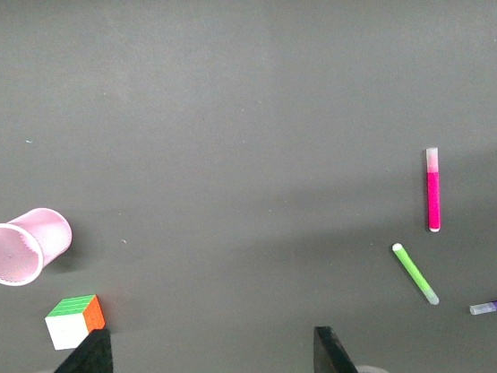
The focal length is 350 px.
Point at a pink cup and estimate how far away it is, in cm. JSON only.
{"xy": [18, 247], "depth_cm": 51.8}
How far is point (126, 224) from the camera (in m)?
0.553
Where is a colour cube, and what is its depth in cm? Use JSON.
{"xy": [74, 321], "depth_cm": 53.6}
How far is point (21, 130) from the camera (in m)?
0.510
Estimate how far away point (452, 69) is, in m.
0.488
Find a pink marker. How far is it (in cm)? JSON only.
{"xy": [432, 190], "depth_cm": 53.1}
